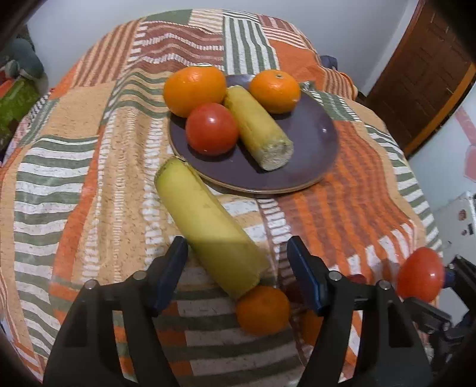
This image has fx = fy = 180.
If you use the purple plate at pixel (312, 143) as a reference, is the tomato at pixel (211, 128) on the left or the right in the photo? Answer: left
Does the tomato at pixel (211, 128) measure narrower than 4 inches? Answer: yes
